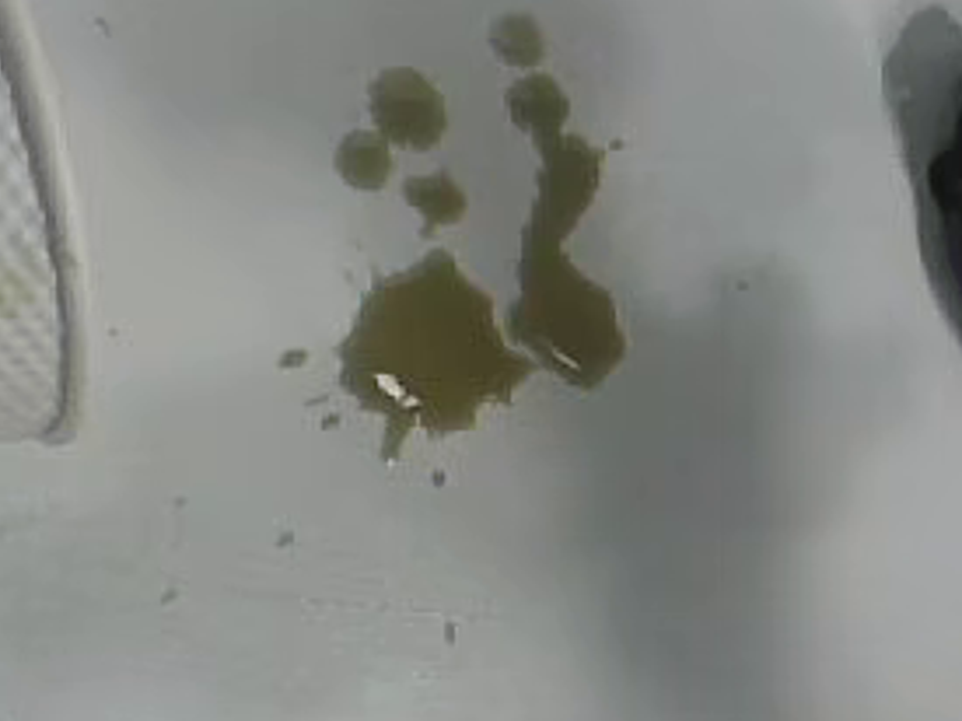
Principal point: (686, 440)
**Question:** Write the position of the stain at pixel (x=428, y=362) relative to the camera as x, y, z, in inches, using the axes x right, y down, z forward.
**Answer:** [-2.0, -0.6, 13.9]

